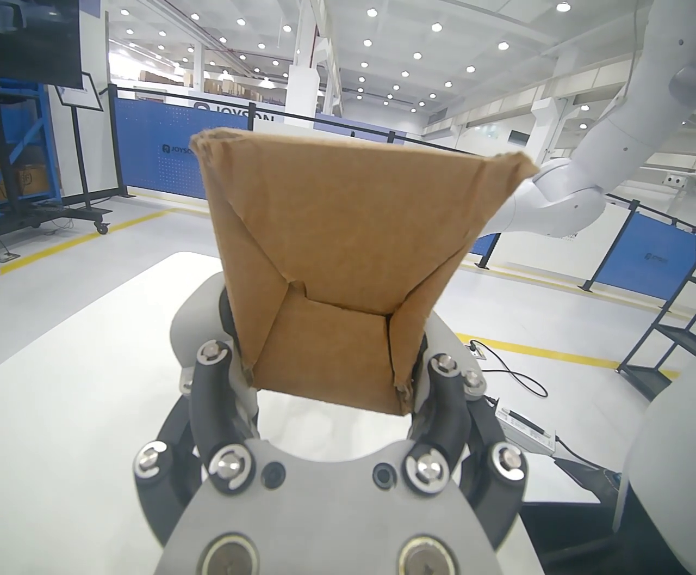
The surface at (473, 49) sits 3.97 m from the camera.
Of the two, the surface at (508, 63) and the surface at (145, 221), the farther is the surface at (508, 63).
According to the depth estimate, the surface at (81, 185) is 2.35 m from the camera.
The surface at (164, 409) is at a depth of 0.27 m.
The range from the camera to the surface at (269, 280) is 0.09 m.
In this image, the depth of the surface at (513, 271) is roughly 3.14 m.
